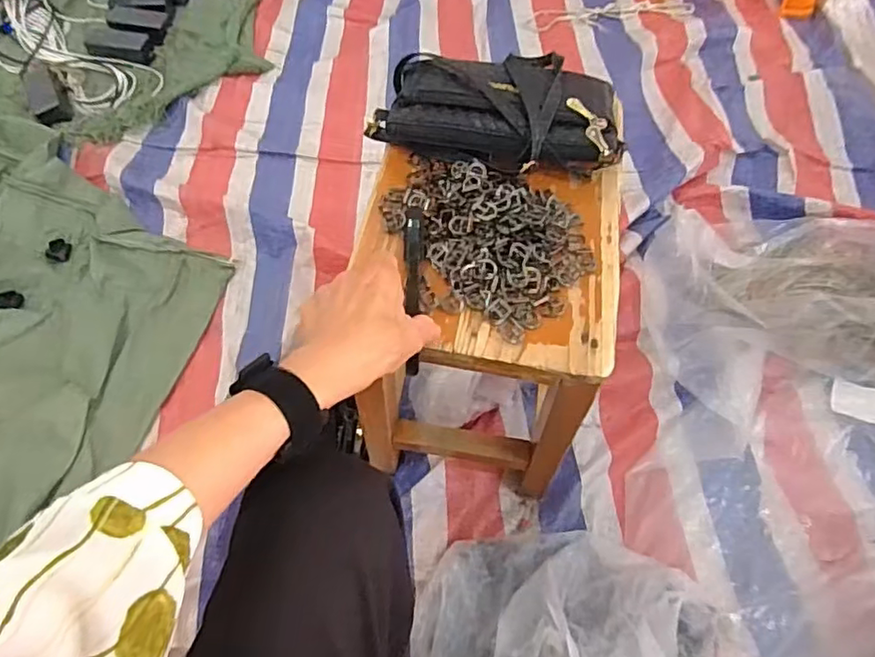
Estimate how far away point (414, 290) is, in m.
0.495
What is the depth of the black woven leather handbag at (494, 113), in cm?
57.3
